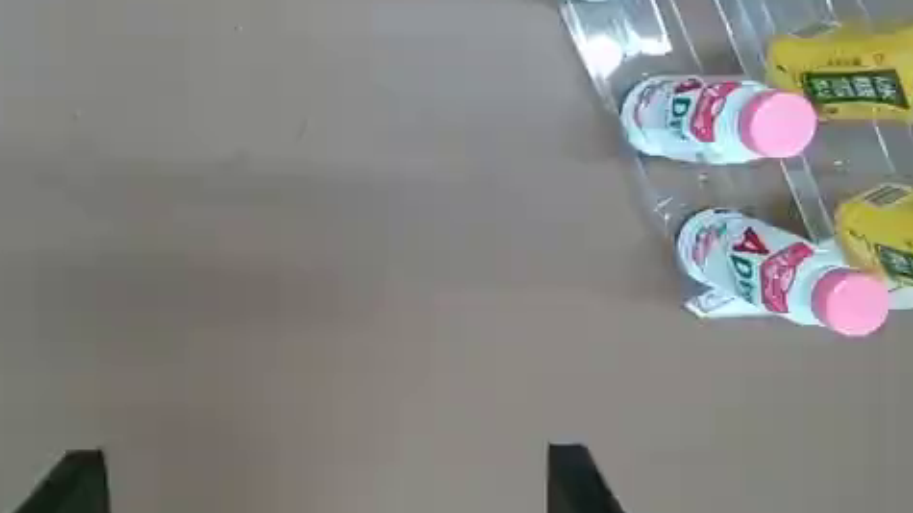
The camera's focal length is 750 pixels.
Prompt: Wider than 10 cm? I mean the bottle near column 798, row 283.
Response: nope

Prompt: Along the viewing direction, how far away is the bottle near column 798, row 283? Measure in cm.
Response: 48 cm

